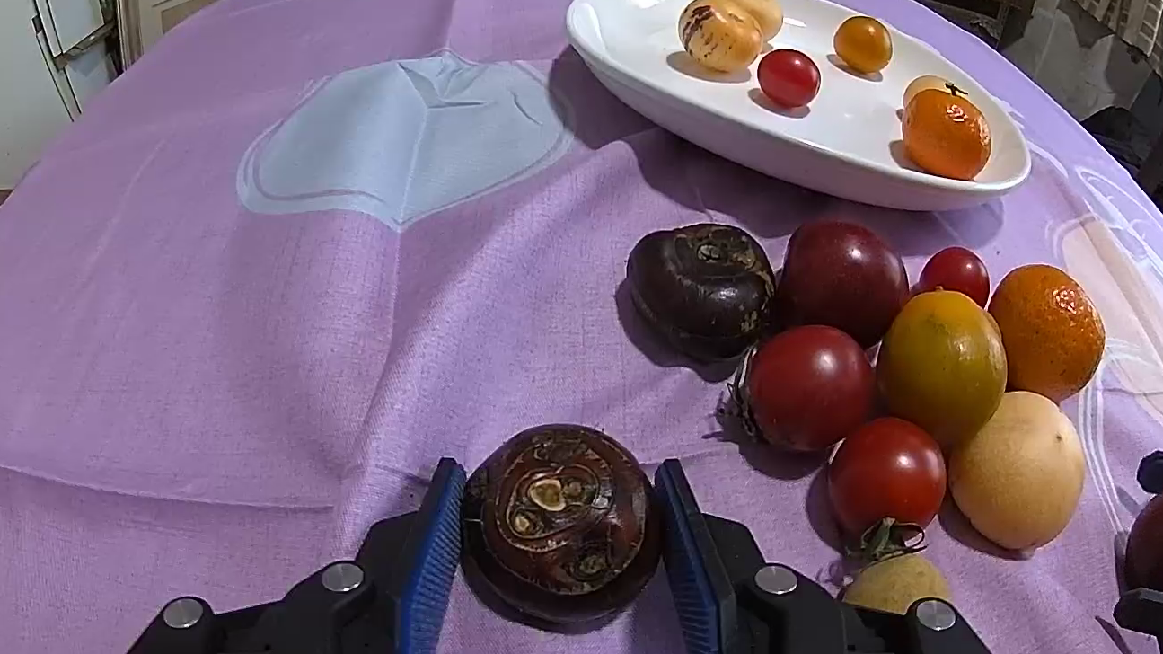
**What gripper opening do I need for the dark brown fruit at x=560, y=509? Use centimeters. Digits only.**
4.0

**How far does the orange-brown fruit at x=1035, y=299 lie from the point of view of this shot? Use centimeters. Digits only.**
12.8

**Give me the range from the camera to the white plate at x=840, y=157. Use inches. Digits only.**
6.4

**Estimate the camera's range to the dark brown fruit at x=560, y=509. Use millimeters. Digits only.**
103

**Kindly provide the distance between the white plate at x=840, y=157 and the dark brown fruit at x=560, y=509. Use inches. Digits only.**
5.7

